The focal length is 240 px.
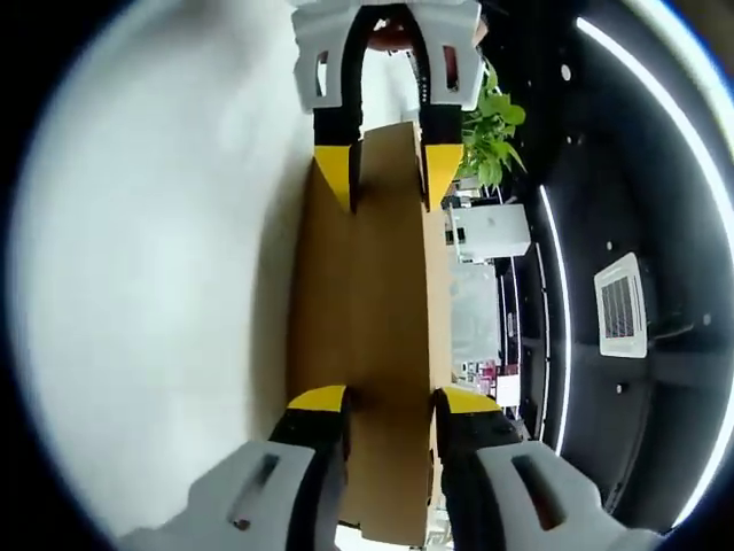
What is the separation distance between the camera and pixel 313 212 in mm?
169

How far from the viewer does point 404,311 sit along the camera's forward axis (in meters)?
0.116

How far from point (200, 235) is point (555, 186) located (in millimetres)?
4412

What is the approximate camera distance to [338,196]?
0.143m

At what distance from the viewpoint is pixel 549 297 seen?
12.069 ft

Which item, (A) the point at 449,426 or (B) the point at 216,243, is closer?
(A) the point at 449,426

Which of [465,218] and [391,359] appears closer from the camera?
[391,359]

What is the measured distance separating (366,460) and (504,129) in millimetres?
706

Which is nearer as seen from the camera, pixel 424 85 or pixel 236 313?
pixel 424 85

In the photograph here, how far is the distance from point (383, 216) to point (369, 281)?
0.040m

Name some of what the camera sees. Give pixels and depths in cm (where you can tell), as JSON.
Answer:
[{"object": "green plant", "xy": [493, 121], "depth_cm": 47.7}, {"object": "square air vent", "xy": [625, 304]}, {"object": "lid", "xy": [374, 333], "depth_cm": 11.8}]

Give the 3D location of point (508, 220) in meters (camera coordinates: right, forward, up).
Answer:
(2.464, 4.171, 1.161)

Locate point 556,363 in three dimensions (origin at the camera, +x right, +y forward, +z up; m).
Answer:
(3.112, 3.311, -1.479)

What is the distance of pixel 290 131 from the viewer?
17.7 cm

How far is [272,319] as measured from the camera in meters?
0.156

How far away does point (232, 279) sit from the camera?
12.6cm

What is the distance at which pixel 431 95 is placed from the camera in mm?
96

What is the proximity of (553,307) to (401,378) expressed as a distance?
4.638 m
